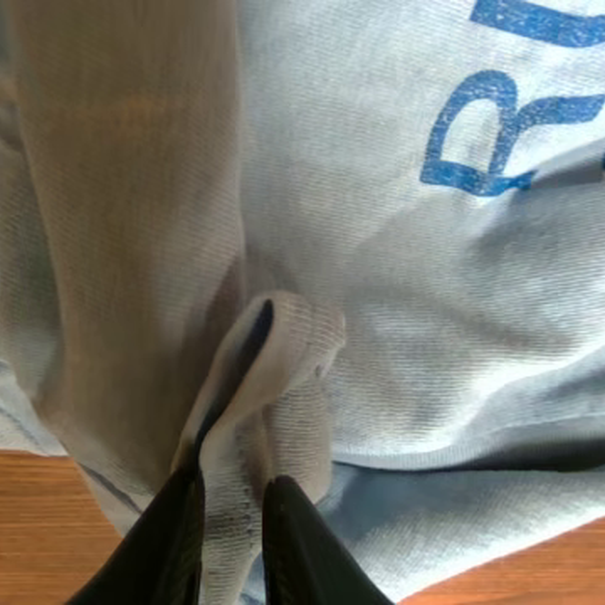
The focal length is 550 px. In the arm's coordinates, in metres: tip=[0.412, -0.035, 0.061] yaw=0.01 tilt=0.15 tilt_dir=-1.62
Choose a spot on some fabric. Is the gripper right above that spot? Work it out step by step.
Fabric: at (311, 241)
Going straight down, the gripper lands at: (236, 292)
Offset right in the picture ≈ 0.018 m
Offset up in the picture ≈ 0.018 m
Picture right, in the arm's axes = (cos(yaw), sin(yaw)) = (cos(0.01), sin(0.01)) = (1.000, 0.010)
Picture up, in the arm's axes = (-sin(yaw), cos(yaw)) = (-0.010, 1.000)
Move = offset right × picture right + offset up × picture up = 0.018 × (1.000, 0.010) + 0.018 × (-0.010, 1.000) = (0.018, 0.018) m
Target = tip + move = (0.412, -0.035) + (0.018, 0.018) = (0.430, -0.017) m
Distance to move = √(0.018² + 0.018²) = 0.025 m
Lined up (within 0.02 m)? 0.025 ≥ 0.02, so no
